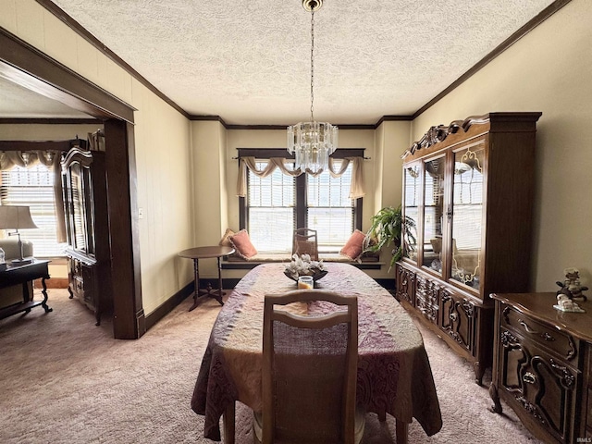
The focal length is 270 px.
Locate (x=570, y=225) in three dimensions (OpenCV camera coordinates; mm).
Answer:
(1829, 22, 1785)

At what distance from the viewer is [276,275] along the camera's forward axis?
2545 mm

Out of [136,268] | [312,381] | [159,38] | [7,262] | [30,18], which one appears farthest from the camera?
[7,262]

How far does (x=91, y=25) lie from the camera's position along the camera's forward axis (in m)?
2.03

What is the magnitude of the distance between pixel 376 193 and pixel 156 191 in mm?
3327

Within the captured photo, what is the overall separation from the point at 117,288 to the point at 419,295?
3246 mm

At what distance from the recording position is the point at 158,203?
10.8ft

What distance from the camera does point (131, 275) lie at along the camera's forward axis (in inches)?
109

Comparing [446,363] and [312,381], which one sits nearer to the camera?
[312,381]

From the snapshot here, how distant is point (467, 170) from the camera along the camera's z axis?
2254 millimetres

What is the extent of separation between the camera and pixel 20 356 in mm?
2523

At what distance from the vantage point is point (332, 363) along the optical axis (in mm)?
1027

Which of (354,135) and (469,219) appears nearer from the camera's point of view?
(469,219)

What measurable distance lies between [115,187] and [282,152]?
263 centimetres

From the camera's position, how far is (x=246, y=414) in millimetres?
1826

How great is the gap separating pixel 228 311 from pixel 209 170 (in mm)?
3072

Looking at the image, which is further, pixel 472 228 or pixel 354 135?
pixel 354 135

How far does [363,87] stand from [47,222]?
17.7 feet

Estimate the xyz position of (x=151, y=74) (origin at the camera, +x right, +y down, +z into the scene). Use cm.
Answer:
(-152, -155, 282)

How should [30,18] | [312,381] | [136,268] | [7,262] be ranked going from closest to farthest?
[312,381], [30,18], [136,268], [7,262]

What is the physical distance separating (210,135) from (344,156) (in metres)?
2.24

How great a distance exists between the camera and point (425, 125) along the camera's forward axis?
3.74 meters

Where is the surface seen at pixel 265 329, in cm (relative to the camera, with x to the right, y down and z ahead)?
(-12, 40, 100)
